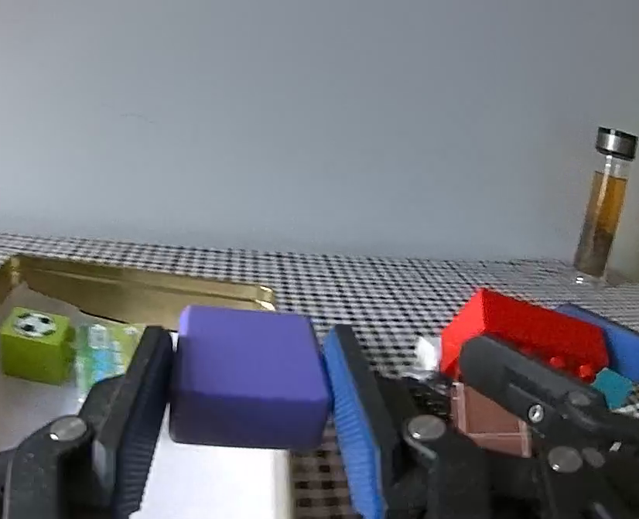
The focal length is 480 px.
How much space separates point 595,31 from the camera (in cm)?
56.4

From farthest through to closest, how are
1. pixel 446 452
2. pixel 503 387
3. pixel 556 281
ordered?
pixel 556 281 → pixel 503 387 → pixel 446 452

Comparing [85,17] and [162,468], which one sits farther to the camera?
[85,17]

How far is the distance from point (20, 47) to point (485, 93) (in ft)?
1.856

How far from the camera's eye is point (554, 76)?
0.572 metres

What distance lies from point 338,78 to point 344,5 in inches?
3.38

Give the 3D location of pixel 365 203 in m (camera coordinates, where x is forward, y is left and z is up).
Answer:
(0.567, -0.056, 0.067)

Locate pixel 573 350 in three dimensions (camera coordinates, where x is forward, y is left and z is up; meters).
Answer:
(0.155, -0.095, -0.035)

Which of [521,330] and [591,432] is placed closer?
[591,432]

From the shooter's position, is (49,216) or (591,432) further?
(49,216)

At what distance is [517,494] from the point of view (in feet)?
0.234

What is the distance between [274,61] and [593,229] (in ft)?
1.564

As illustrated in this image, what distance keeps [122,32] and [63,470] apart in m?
0.492

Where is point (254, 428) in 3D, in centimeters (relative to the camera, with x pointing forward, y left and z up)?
(10.7, 1.4, -4.1)

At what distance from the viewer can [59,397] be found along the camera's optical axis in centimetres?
23.1

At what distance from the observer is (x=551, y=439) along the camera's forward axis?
0.108 m

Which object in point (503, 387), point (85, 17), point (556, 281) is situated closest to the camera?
point (503, 387)

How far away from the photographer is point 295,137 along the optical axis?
20.47 inches

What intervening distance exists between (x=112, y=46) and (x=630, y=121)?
76.8cm

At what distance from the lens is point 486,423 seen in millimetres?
230

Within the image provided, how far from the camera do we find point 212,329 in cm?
12.1

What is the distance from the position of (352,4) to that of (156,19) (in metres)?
0.221

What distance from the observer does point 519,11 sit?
52.8 cm
